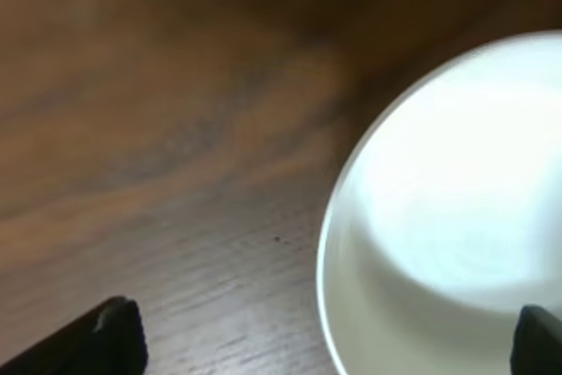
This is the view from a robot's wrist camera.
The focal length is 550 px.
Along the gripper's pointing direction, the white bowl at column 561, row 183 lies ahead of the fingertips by 87 mm.
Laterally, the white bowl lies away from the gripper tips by 78 mm right.
